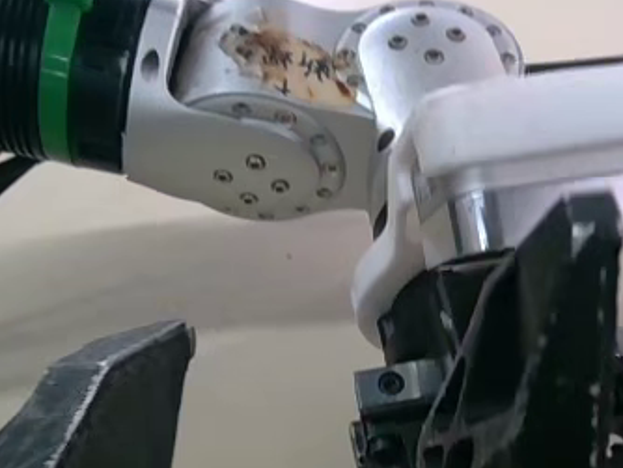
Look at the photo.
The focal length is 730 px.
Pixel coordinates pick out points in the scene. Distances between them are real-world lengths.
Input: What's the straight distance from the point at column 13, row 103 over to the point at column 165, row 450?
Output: about 150 millimeters
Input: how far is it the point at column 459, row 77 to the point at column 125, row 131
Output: about 94 millimeters
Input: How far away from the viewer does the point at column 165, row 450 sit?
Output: about 90 millimeters
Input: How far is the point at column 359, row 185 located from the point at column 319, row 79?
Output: about 33 millimeters
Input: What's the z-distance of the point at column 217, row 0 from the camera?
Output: about 226 millimeters
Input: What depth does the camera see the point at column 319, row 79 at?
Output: about 212 millimeters
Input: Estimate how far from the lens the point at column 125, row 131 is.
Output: about 214 millimeters
